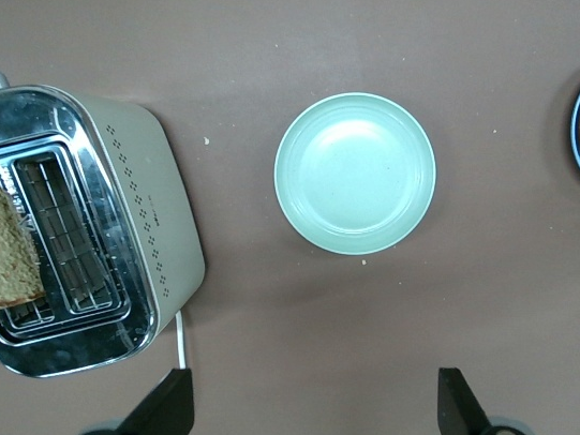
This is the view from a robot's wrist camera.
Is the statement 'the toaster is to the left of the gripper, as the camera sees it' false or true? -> True
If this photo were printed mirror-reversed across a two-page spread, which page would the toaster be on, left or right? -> Right
